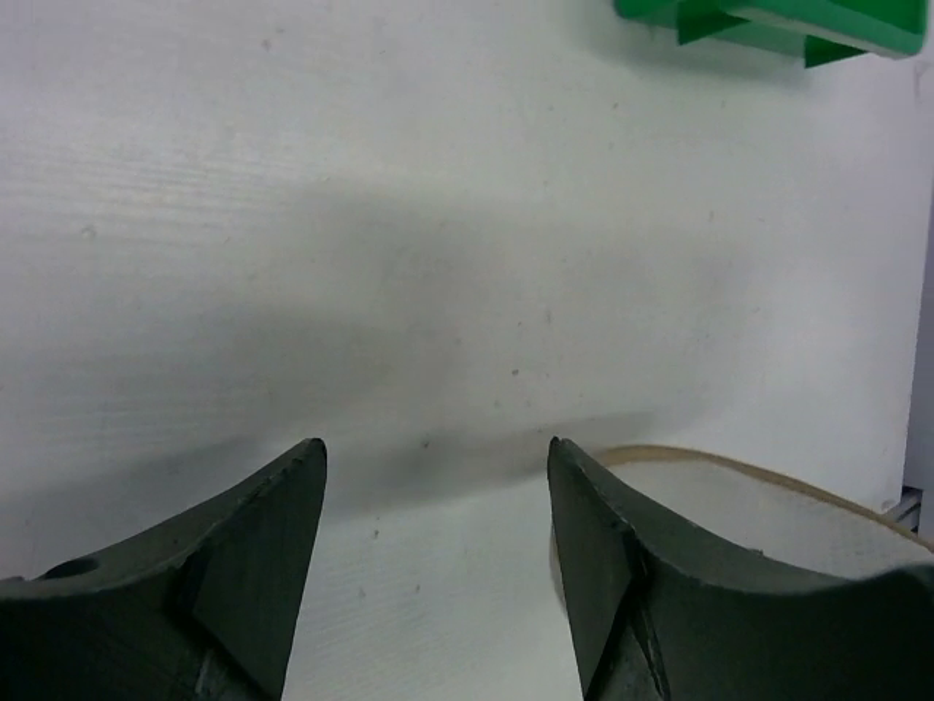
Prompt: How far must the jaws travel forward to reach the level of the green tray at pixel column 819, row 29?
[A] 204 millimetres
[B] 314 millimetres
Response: A

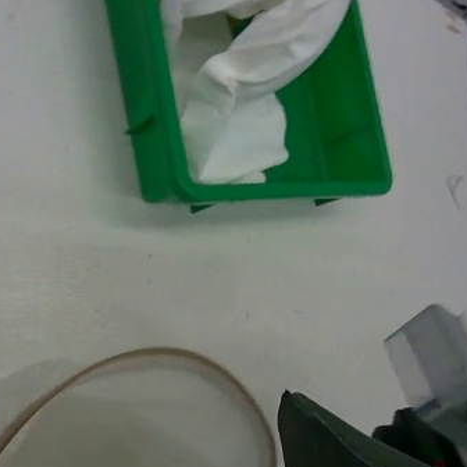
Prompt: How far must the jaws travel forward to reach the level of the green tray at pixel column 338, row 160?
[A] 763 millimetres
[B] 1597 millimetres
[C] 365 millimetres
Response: C

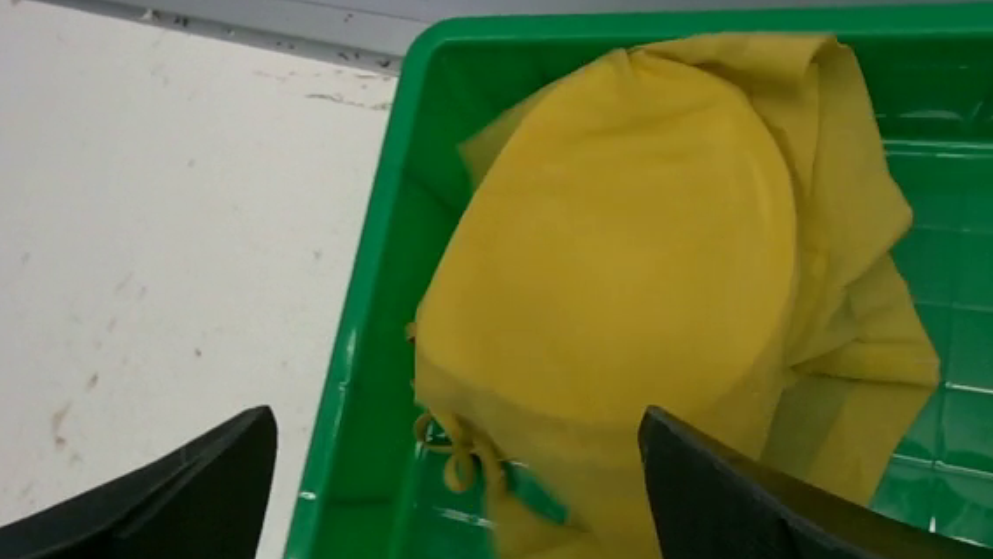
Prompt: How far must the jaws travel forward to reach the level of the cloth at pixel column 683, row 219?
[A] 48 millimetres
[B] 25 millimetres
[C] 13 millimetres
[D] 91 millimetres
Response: D

